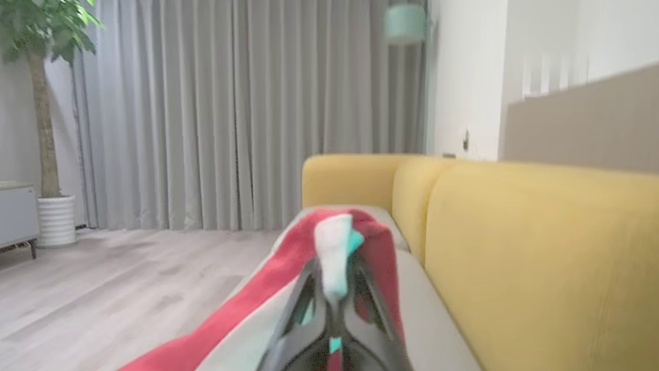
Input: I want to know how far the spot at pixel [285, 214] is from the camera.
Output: That's 3.791 metres.
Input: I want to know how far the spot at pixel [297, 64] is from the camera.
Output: That's 3.714 metres.
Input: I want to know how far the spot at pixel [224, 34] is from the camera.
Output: That's 3.707 metres.
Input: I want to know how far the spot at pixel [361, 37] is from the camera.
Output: That's 3.680 metres.
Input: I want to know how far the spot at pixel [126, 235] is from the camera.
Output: That's 3.598 metres.
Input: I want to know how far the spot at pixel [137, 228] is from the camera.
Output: That's 3.874 metres.
